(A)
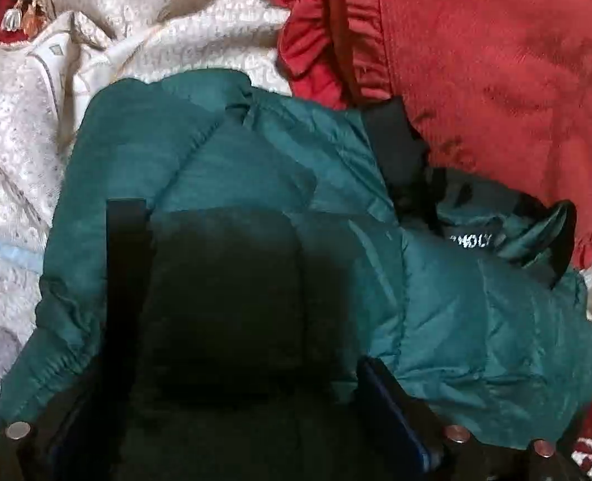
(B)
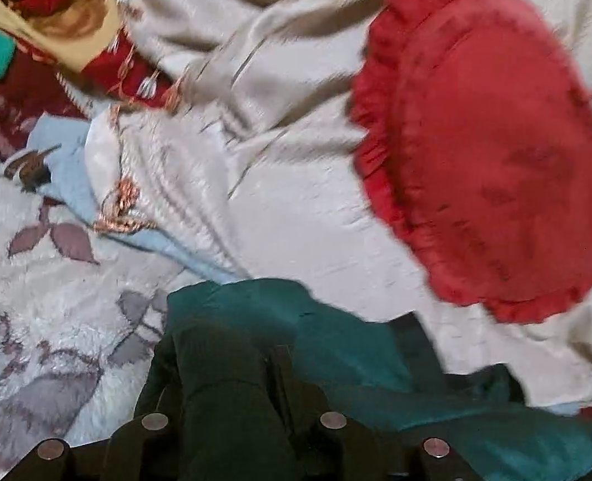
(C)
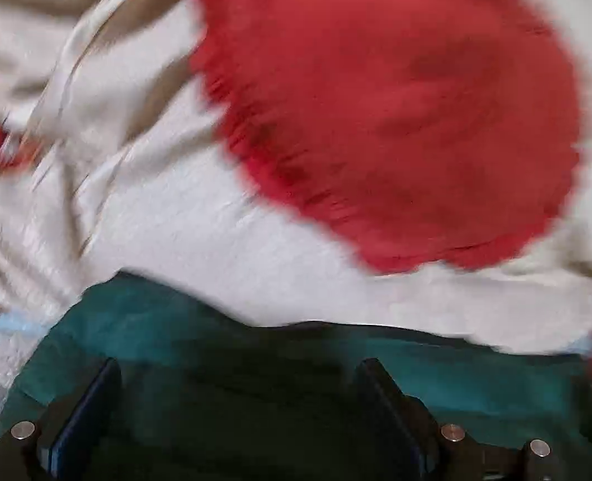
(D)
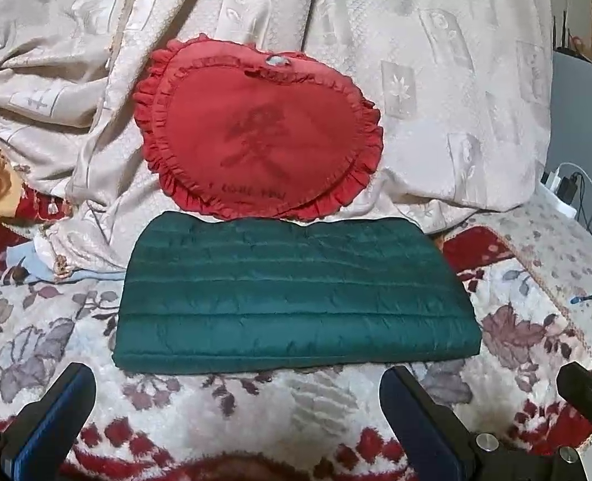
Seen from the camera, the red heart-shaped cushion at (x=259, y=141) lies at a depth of 56 cm.
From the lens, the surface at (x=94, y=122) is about 56 cm away.
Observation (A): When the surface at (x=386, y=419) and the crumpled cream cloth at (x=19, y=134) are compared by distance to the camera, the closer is the surface at (x=386, y=419).
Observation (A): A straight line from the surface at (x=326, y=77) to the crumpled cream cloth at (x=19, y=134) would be 19 cm long.
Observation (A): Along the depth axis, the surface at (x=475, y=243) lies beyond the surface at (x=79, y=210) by 10 cm.
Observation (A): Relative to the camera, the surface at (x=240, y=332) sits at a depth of 10 cm.
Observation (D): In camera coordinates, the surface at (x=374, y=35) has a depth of 67 cm.
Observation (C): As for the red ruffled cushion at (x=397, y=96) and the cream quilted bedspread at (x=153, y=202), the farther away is the cream quilted bedspread.
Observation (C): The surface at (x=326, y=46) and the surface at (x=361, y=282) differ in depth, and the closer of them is the surface at (x=326, y=46).
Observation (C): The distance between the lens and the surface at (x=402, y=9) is 20 cm.
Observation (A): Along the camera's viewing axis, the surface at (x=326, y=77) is 21 cm out.
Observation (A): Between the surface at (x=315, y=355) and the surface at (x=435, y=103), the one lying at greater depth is the surface at (x=435, y=103).
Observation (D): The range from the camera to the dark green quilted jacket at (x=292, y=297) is 37 cm.
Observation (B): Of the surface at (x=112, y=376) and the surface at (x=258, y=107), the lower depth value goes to the surface at (x=112, y=376).
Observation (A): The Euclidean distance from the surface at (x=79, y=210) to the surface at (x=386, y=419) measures 12 cm.
